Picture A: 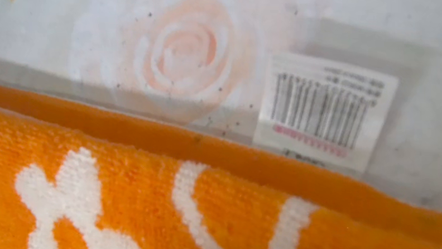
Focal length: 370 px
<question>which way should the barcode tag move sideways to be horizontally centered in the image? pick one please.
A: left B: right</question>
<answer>A</answer>
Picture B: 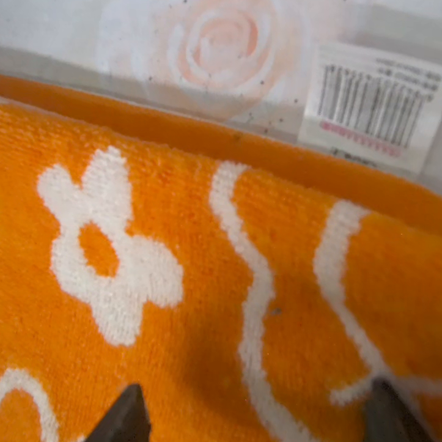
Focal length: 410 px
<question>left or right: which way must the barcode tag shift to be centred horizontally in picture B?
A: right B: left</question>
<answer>B</answer>
